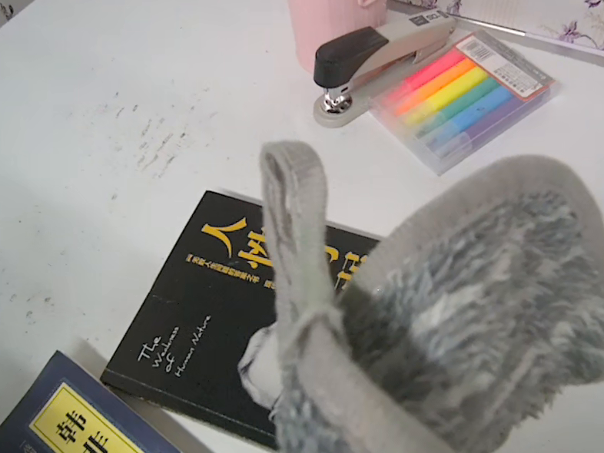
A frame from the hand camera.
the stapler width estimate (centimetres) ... 5.9
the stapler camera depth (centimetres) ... 43.7
